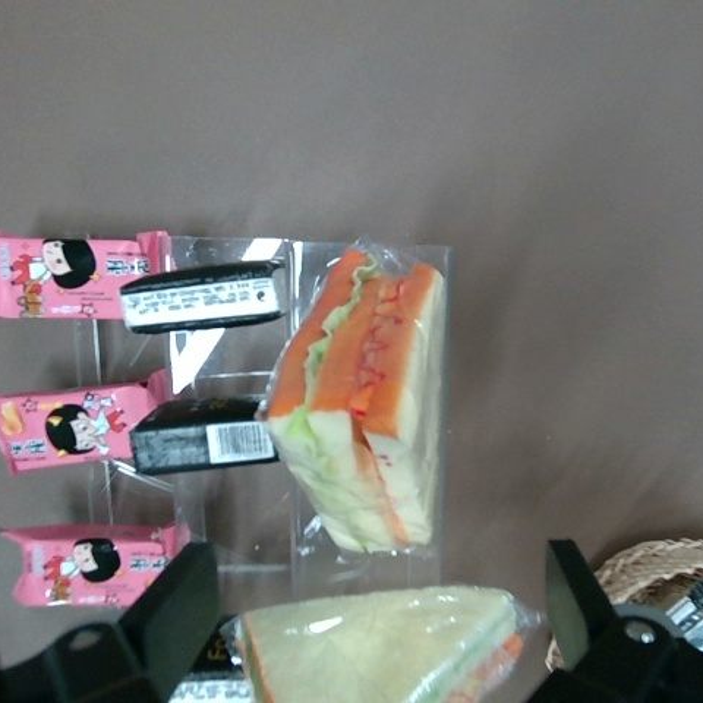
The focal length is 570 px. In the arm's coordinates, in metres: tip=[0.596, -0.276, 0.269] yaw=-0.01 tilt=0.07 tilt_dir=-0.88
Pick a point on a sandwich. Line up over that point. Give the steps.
Sandwich: pixel (380, 645)
Going straight down, the gripper lands at: (389, 482)
Gap right in the picture ≈ -0.009 m
Gap up in the picture ≈ -0.099 m
Picture right, in the arm's axes = (cos(yaw), sin(yaw)) = (cos(-0.01), sin(-0.01)) = (1.000, -0.010)
Picture up, in the arm's axes = (-sin(yaw), cos(yaw)) = (0.010, 1.000)
Move = gap right × picture right + gap up × picture up = -0.009 × (1.000, -0.010) + (-0.099) × (0.010, 1.000) = (-0.010, -0.099) m
Target = tip + move = (0.596, -0.276) + (-0.010, -0.099) = (0.586, -0.375) m
Distance to move = √((-0.010)² + (-0.099)²) = 0.100 m
Already lined up (within 0.02 m)? 0.100 ≥ 0.02, so no
